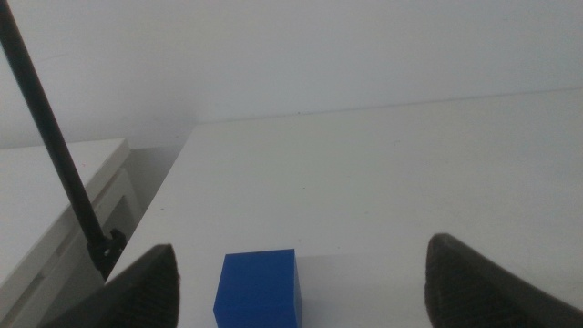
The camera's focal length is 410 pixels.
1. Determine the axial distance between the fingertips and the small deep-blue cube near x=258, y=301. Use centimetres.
Approximately 11.2 cm.
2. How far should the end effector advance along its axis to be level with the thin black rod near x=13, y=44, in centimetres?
Approximately 29.1 cm.
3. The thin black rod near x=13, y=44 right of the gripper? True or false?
false
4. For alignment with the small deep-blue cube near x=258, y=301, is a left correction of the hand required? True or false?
true
